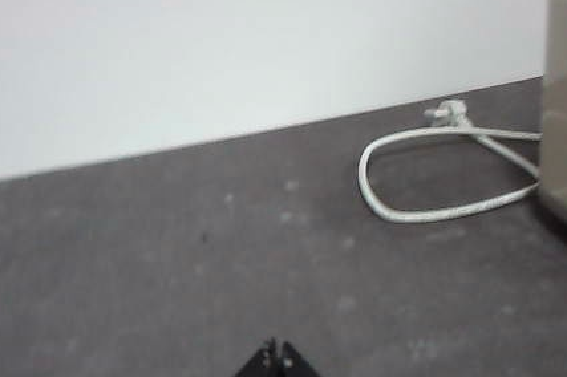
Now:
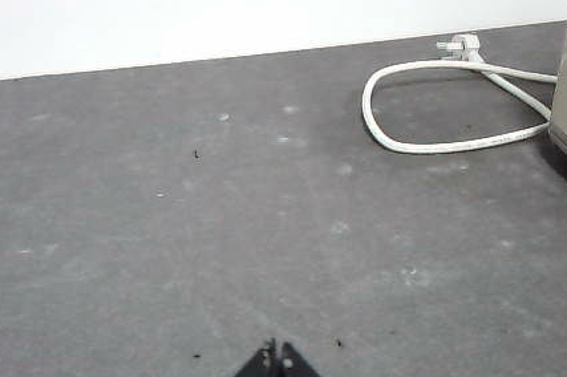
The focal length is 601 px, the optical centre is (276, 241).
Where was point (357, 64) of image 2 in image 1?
[353, 135]
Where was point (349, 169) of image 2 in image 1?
[352, 242]
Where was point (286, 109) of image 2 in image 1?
[287, 186]
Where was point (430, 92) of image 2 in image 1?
[424, 159]
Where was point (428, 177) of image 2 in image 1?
[427, 245]
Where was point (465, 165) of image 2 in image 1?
[462, 231]
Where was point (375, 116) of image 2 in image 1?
[372, 187]
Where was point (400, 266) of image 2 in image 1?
[407, 339]
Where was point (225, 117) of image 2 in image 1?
[230, 198]
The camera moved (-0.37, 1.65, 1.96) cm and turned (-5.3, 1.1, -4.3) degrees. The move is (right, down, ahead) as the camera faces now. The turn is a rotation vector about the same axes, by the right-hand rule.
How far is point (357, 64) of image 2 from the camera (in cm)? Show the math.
Same point in image 1: (353, 135)
Lens distortion: small
Without the rotation = (353, 135) rotated by (5.3, -1.1, 4.3) degrees = (353, 83)
Parallax in y = 83 − 64 = 19 px
Pixels from centre = 83 − 241 = -158 px
Depth = (focal length × move down − pixels from centre × move ahead) ÷ parallax = (601 × 1.65 − (-158) × 1.96) ÷ 19 = (991.65 − (-309.68)) ÷ 19 = 1301.33 ÷ 19 = 68.5 cm
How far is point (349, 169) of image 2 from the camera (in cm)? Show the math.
Same point in image 1: (352, 242)
Lens distortion: small
Without the rotation = (352, 242) rotated by (5.3, -1.1, 4.3) degrees = (342, 192)
Parallax in y = 192 − 169 = 23 px
Pixels from centre = 192 − 241 = -49 px
Depth = (focal length × move down − pixels from centre × move ahead) ÷ parallax = (601 × 1.65 − (-49) × 1.96) ÷ 23 = (991.65 − (-96.04)) ÷ 23 = 1087.69 ÷ 23 = 47.3 cm
